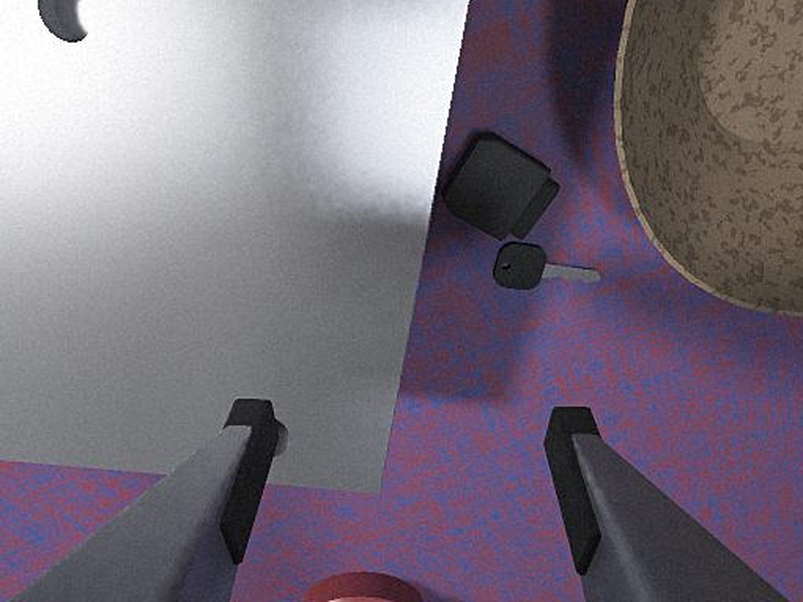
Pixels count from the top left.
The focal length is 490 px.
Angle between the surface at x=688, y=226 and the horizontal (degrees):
49
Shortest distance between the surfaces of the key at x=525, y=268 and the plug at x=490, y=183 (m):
0.005
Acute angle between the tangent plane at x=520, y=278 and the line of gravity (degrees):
90
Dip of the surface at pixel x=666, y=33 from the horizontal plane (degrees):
45
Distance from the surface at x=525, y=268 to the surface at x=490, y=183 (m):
0.048
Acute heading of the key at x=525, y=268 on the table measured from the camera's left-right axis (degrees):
9
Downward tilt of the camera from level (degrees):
60
